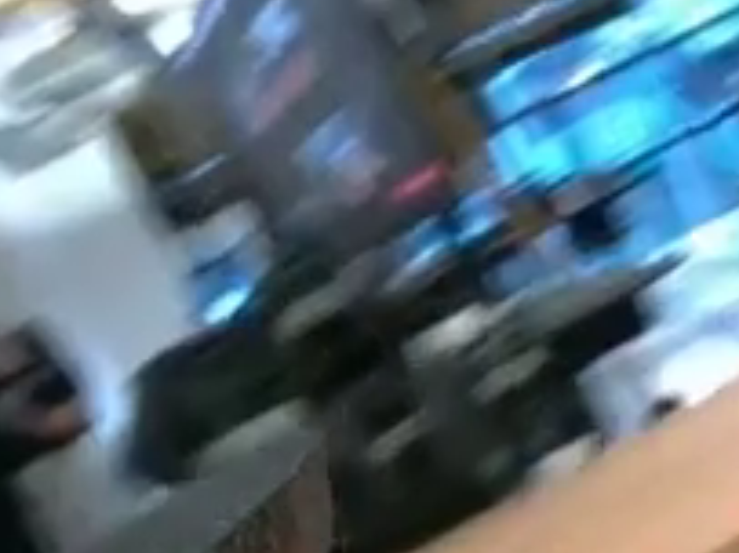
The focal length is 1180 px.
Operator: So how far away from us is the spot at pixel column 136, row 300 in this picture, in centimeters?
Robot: 433.5 cm
